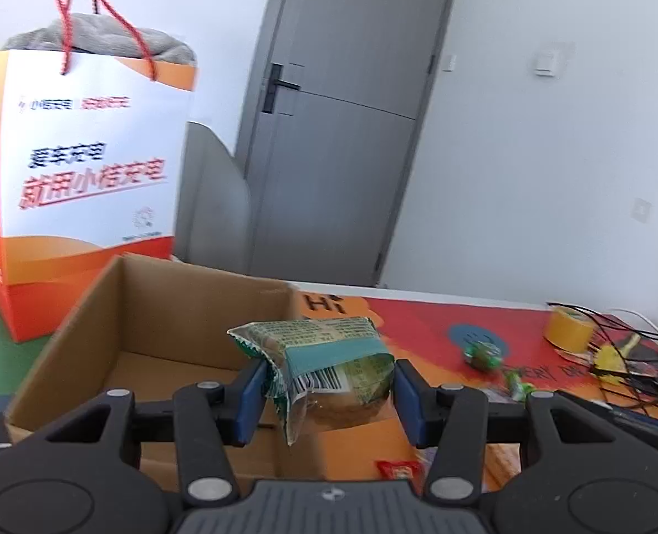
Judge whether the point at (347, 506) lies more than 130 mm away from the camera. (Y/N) N
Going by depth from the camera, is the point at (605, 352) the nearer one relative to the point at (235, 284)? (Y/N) N
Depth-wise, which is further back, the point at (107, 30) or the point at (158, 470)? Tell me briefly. Farther: the point at (107, 30)
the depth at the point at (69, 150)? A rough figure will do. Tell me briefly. Depth: 296 mm.
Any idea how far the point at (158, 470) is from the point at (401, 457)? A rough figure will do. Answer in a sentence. I get 225 mm.
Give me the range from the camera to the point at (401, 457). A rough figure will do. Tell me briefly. Depth: 315 mm.
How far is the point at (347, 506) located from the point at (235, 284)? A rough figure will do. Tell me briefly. Roughly 290 mm in a straight line.
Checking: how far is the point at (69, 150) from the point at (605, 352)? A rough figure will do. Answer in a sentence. The distance is about 708 mm.
